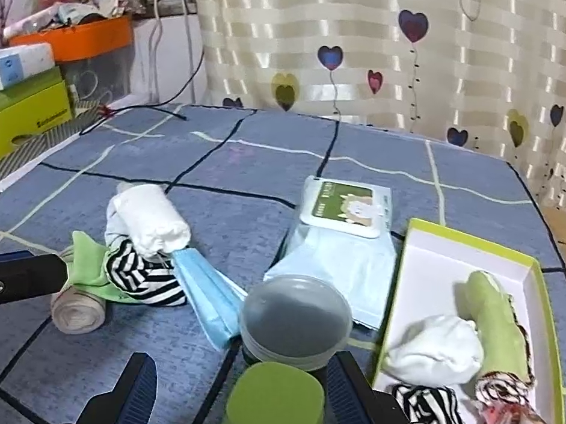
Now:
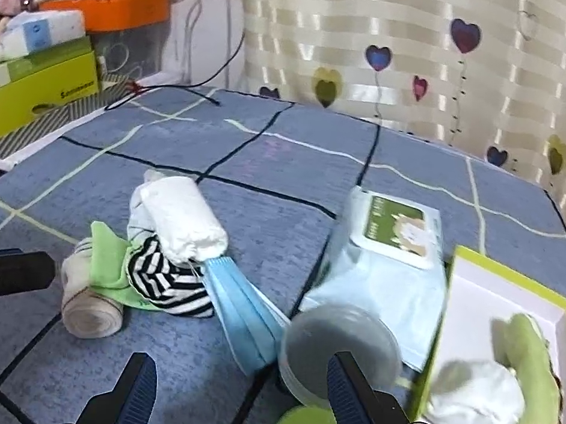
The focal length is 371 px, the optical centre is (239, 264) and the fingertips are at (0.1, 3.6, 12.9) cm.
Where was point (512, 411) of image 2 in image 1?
[469, 355]
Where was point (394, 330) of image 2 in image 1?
[346, 294]
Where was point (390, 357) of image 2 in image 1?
[344, 319]
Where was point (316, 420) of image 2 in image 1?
[278, 375]
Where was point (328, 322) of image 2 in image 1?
[281, 291]
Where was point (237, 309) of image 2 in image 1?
[204, 293]
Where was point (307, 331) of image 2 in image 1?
[262, 300]
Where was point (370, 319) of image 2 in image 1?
[323, 286]
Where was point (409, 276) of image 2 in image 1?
[356, 245]
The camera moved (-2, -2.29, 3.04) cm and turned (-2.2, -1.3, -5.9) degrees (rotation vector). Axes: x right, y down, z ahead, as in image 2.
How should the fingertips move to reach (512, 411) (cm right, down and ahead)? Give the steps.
Match in image 1: (469, 355)
Lens distortion: too large to triangulate
Estimated depth: about 16.1 cm
Right of the camera: about 16.0 cm
Down from the camera: about 8.6 cm
From the fingertips = (right, down, depth) - fingertips = (16.0, 8.6, 16.1) - (0.1, 3.6, 12.9) = (15.9, 5.0, 3.2) cm
Between the fingers? no
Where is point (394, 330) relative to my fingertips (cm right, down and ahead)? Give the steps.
Match in image 1: (346, 294)
Lens distortion: too large to triangulate
Estimated depth: about 22.8 cm
Right of the camera: about 10.3 cm
Down from the camera: about 4.4 cm
From the fingertips = (right, down, depth) - fingertips = (10.3, 4.4, 22.8) - (0.1, 3.6, 12.9) = (10.2, 0.8, 9.9) cm
Between the fingers? no
